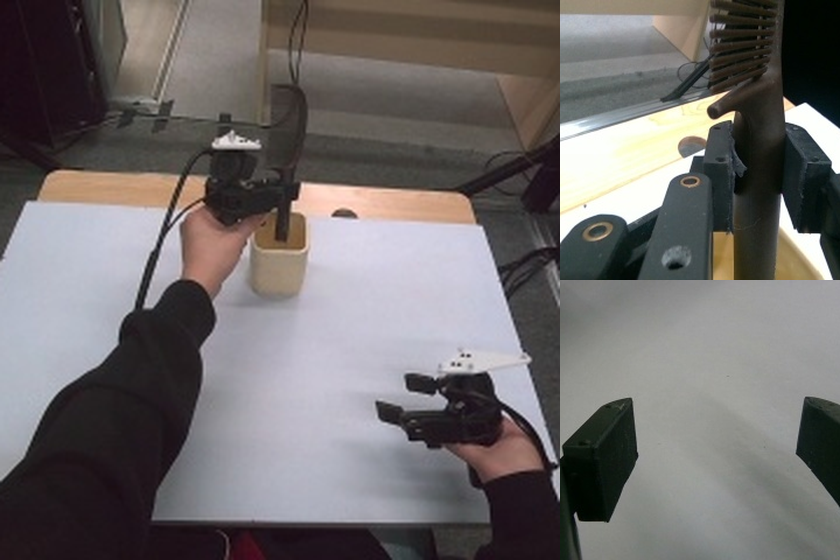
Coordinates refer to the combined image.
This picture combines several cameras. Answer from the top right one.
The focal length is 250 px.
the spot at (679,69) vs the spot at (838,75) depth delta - 0.69 metres
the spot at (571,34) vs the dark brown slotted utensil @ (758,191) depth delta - 1.61 metres
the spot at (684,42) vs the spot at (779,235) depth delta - 1.73 metres
